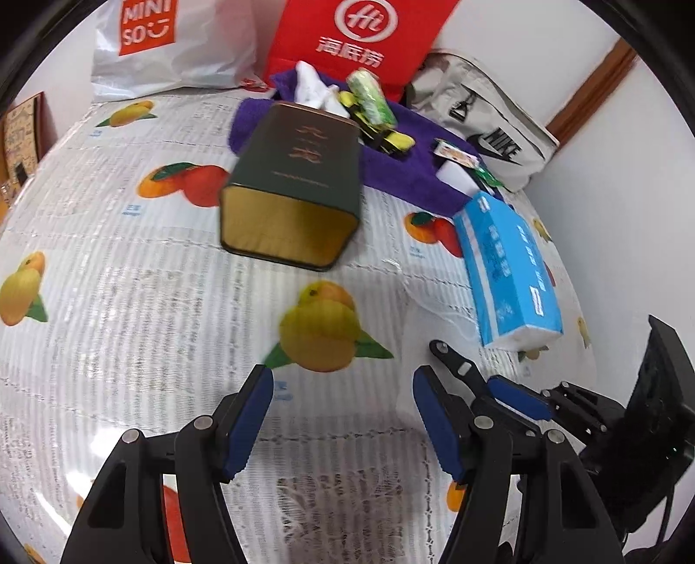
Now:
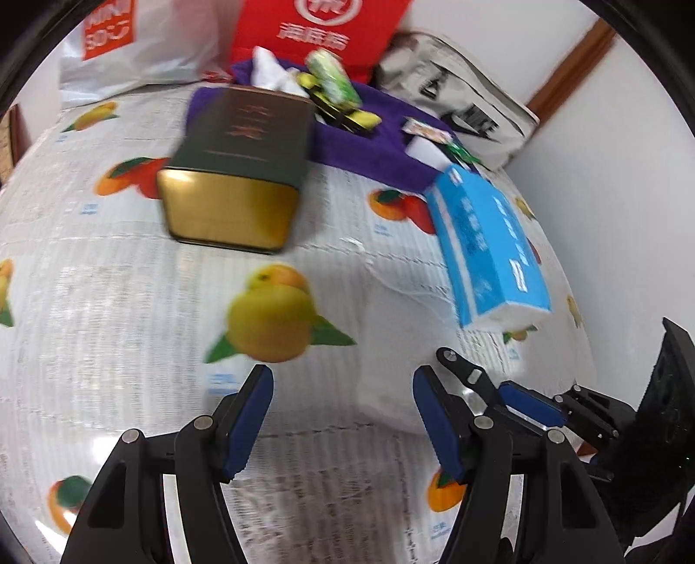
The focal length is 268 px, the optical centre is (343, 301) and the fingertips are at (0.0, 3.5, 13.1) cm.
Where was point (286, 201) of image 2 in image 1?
[341, 225]
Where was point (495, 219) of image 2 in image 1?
[518, 246]
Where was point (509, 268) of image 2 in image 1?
[529, 294]
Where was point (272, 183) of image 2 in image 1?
[331, 208]
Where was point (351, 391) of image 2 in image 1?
[389, 400]
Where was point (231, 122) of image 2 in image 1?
[289, 144]
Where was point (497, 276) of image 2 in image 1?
[518, 301]
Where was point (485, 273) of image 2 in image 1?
[508, 298]
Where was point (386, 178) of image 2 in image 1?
[419, 200]
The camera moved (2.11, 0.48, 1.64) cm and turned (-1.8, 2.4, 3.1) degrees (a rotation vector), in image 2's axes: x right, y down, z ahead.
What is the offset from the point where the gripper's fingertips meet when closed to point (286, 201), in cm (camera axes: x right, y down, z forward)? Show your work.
Same point in image 1: (341, 225)
Lens distortion: too large to triangulate
Estimated depth ≈ 12.8 cm
Right of the camera ≈ -2.9 cm
Down from the camera ≈ -5.1 cm
From the fingertips = (right, down, depth) - fingertips = (-2.9, -5.1, 12.8) - (0.0, 3.5, 13.1) = (-2.9, -8.6, -0.3) cm
Between the fingers? no
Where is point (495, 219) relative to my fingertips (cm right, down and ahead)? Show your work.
Same point in image 1: (518, 246)
Lens distortion: too large to triangulate
Estimated depth ≈ 20.1 cm
Right of the camera ≈ 13.5 cm
Down from the camera ≈ -7.3 cm
From the fingertips = (right, down, depth) - fingertips = (13.5, -7.3, 20.1) - (0.0, 3.5, 13.1) = (13.5, -10.8, 7.0) cm
Between the fingers? no
